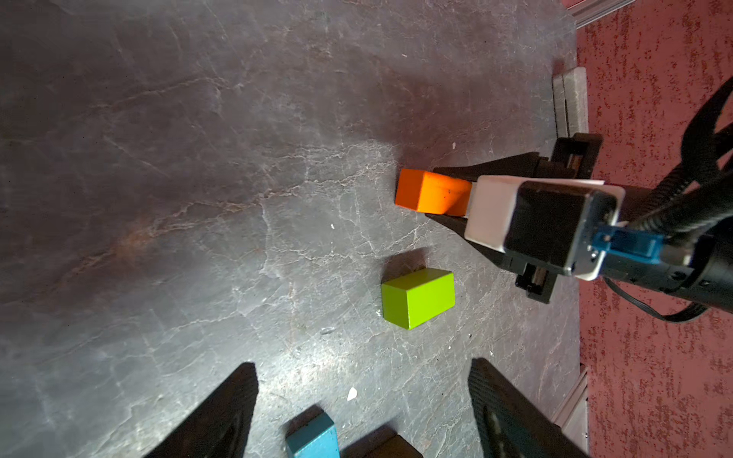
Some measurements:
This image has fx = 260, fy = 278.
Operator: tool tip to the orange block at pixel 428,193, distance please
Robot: 0.141 m.
